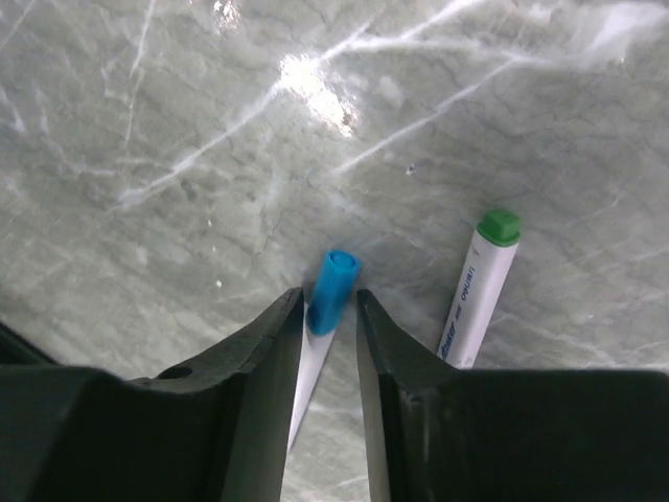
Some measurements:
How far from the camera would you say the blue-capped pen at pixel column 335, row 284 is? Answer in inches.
It's about 5.5in away.
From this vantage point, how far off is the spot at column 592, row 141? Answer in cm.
Roughly 10.9cm.
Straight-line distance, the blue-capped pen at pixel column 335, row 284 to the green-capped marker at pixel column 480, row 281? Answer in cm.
Approximately 4.7cm.
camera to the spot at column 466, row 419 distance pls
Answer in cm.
Estimated at 3.2cm.
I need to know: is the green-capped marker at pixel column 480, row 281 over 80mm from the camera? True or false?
True.
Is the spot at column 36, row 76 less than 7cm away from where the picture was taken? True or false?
False.
